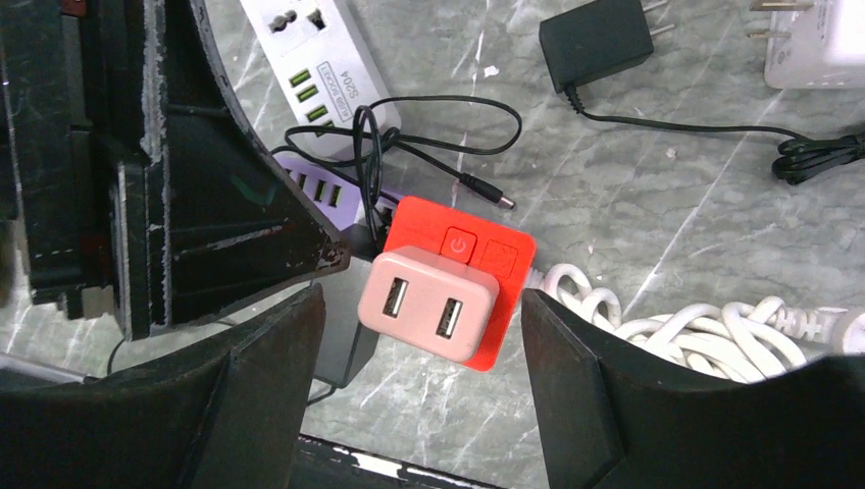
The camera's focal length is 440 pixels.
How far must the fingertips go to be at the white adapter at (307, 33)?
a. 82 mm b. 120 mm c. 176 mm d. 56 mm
c
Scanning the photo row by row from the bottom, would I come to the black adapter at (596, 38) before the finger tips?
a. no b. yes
a
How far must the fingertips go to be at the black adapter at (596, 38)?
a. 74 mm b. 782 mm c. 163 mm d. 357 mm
c
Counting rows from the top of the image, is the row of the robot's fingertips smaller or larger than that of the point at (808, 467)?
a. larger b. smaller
b
